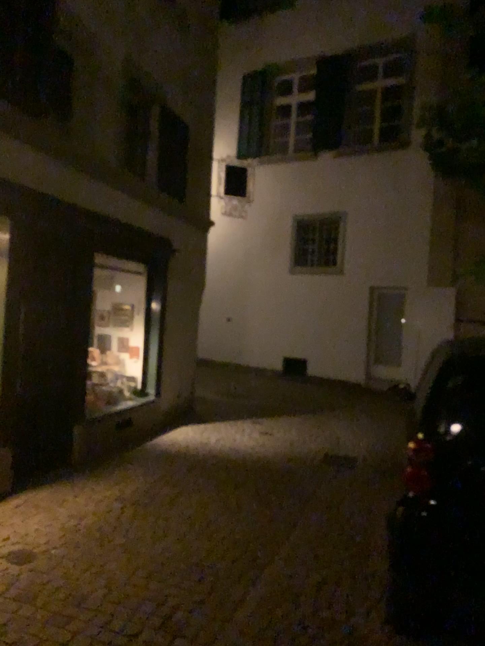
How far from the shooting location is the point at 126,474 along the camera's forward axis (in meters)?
4.91

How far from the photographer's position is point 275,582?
3.24 m

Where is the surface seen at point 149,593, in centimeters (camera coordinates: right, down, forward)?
(-52, 157, 301)

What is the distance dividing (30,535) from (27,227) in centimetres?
233

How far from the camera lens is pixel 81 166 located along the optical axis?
4797 millimetres

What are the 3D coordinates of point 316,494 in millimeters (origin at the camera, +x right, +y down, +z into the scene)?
(673, 1621, 4816)

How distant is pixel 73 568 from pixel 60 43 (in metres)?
3.96

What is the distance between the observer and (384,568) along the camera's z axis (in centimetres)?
351

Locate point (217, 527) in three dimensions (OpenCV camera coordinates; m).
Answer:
(-0.18, 1.58, 3.96)

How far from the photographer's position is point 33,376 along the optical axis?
4.51 meters

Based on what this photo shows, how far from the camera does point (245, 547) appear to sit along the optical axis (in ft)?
12.1

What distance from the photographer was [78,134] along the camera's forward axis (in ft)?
15.5

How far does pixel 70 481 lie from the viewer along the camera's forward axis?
457 cm

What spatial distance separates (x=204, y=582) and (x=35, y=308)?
103 inches

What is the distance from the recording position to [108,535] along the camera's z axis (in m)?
3.64
